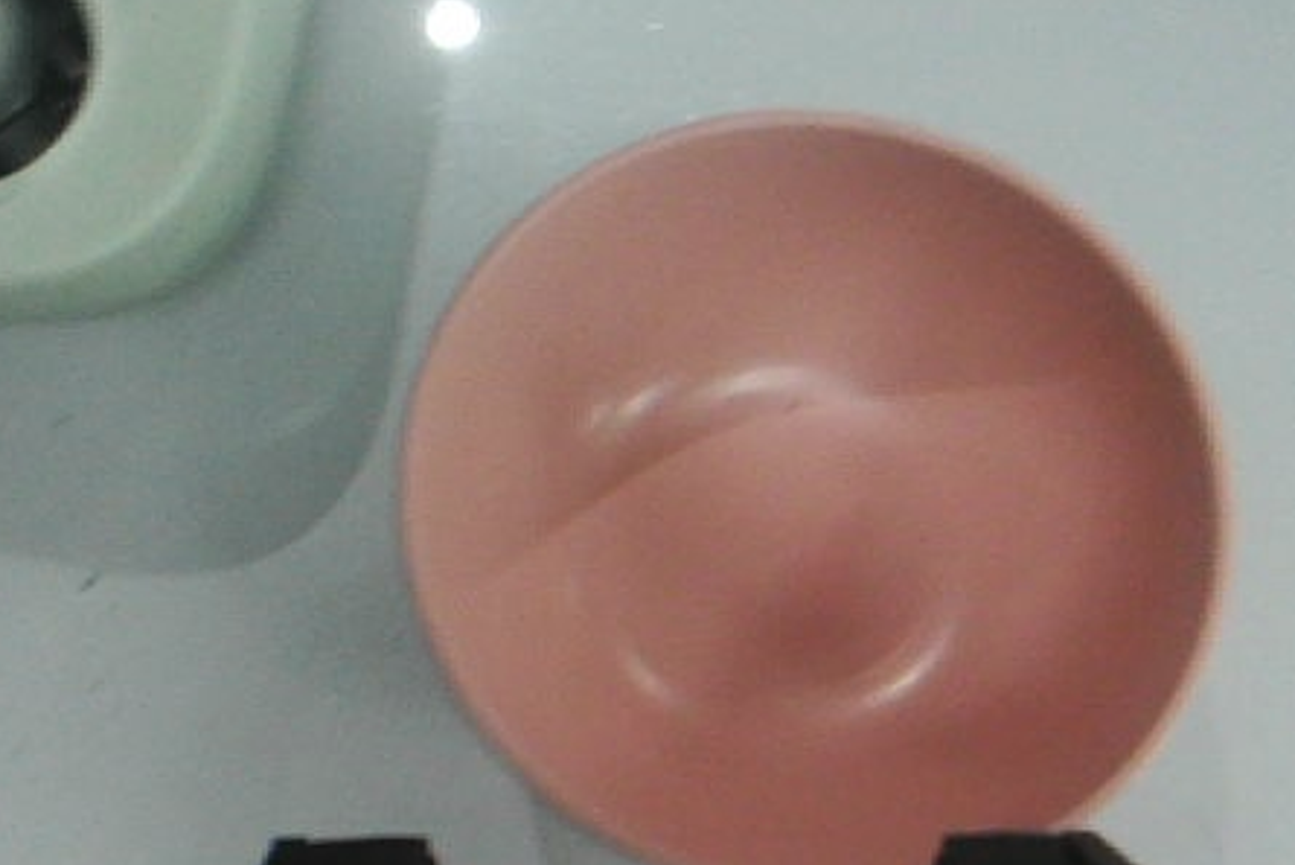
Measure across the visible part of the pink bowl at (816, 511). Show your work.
Actual span ≈ 13.2 cm
Edges: (444, 661), (1176, 343)
Apparent span = √((1176 - 444)² + (661 - 343)²) = 798 px
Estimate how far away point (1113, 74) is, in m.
0.314
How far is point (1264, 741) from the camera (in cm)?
28.5
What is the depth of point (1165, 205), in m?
0.308
